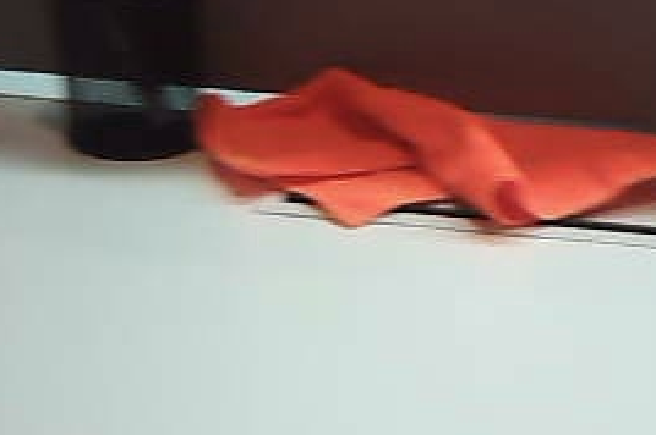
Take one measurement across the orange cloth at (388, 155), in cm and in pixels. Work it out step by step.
Real size ~ 25.8 cm
Endpoints: (196, 115), (608, 202)
Size in the image = sqrt((608 - 196)**2 + (202 - 115)**2) = 421 px
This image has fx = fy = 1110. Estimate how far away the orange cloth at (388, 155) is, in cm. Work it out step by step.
Distance = focal length * real size / size in the image = 1110 * 25.8 / 421 = 68.0 cm
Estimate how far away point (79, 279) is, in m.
0.525
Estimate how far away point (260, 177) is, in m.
0.632
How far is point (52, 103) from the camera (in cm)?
75.1
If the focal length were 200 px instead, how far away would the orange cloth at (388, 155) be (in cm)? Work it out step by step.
Distance = focal length * real size / size in the image = 200 * 25.8 / 421 = 12.3 cm
